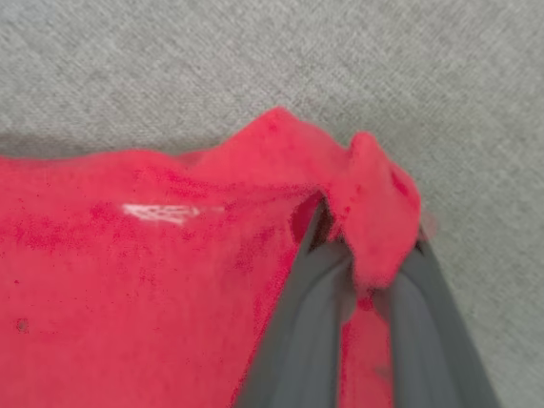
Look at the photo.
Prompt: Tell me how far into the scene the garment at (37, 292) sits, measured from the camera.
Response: 154 mm.

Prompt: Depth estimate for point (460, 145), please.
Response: 140 mm.

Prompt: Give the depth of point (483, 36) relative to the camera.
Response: 135 mm.

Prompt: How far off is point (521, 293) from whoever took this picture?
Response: 146 mm.

